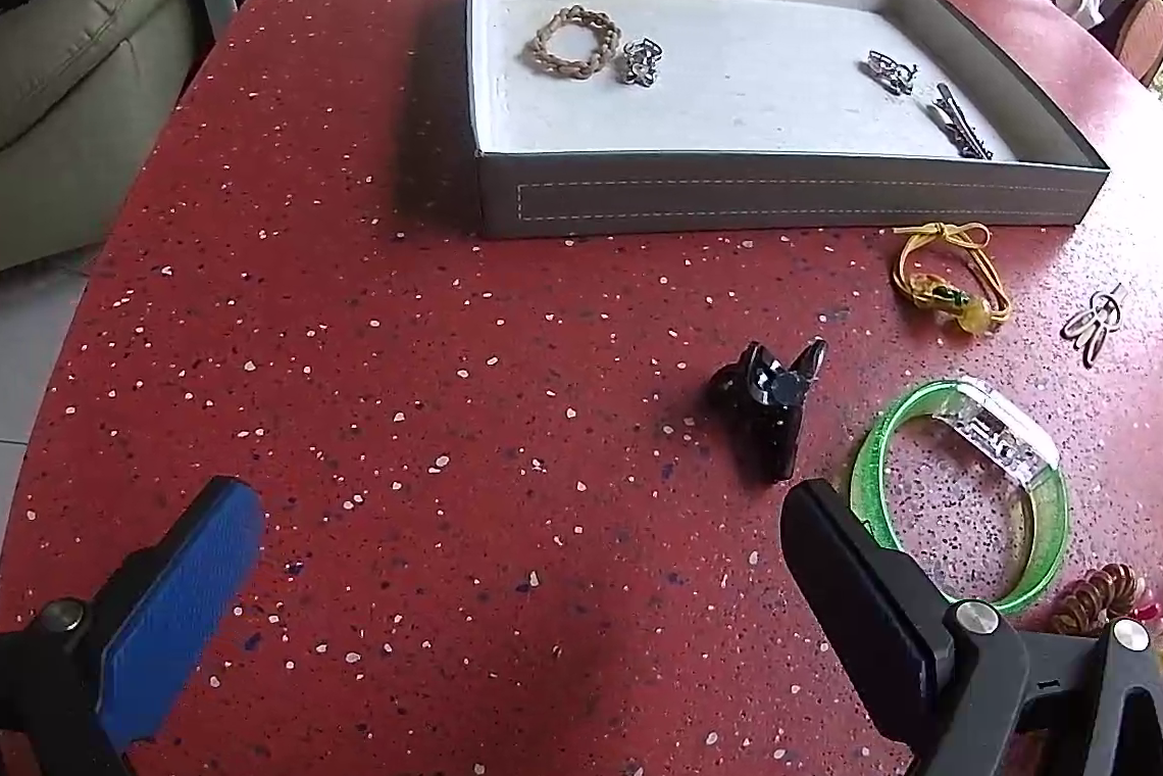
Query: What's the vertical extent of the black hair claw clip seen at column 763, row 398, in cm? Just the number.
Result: 2.0
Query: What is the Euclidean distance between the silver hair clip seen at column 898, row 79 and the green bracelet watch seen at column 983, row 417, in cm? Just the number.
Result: 20.2
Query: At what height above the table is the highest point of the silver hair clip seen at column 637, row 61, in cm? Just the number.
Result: 1.5
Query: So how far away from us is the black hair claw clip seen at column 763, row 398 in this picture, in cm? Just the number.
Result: 15.4
